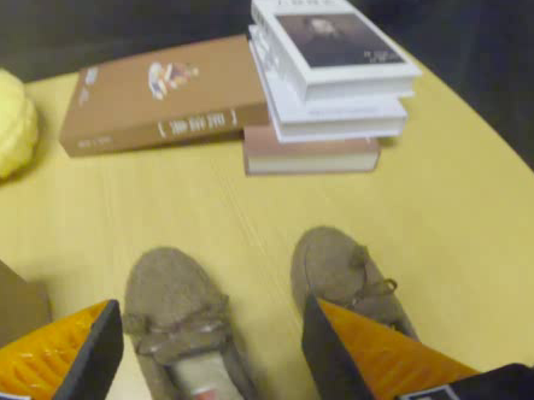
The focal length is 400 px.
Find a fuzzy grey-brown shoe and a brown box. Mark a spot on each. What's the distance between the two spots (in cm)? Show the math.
Fuzzy grey-brown shoe: pixel (335, 274), depth ≈ 29.3 cm
Brown box: pixel (169, 95), depth ≈ 49.8 cm
Offset across the image ≈ 25.1 cm
Depth offset = 49.8 − 29.3 = 20.5 cm
Total distance = √(offset across the image² + depth offset²) = √(25.1² + 20.5²) = 32.4 cm
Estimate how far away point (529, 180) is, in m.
0.430
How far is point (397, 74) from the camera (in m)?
0.441
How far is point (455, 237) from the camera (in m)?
0.380
